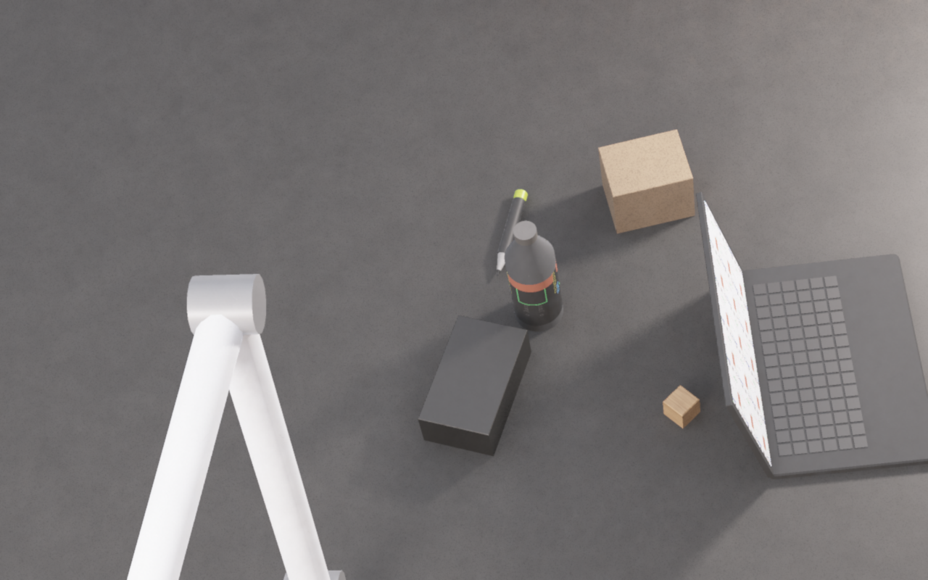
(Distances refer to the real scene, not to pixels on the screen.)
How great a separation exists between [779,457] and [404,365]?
51.8 centimetres

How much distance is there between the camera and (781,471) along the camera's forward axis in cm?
249.9

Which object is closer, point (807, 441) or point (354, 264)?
point (807, 441)

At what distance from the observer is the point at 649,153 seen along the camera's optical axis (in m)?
2.711

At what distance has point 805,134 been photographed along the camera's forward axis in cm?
280.3

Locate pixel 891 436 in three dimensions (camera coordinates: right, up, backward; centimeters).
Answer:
(54.0, -18.6, -250.6)

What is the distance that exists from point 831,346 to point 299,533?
0.784 meters

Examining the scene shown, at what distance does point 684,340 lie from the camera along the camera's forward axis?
8.658 feet

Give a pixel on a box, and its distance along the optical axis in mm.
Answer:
(475, 385), 2575 mm

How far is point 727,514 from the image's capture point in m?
2.488

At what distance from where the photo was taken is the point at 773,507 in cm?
248.6

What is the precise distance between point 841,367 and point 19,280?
1161mm

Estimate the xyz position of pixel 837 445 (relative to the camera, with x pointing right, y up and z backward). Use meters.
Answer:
(0.472, -0.197, -2.509)

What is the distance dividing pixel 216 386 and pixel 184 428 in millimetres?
53

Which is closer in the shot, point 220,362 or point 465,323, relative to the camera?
point 220,362

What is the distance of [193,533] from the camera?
8.436 feet

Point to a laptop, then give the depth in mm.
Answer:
[818, 360], 2580 mm

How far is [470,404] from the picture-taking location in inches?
100.78
